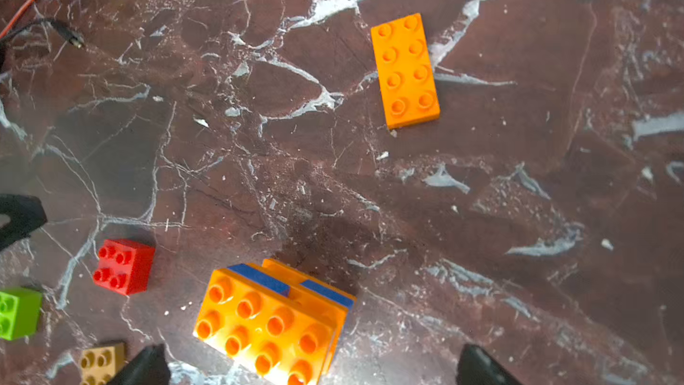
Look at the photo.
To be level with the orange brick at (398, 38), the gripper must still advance 159 millimeters.
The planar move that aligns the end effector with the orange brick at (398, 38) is 55 millimeters right and 70 millimeters up.
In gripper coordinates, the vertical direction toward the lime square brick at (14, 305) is down.
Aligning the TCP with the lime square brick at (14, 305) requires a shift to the left.
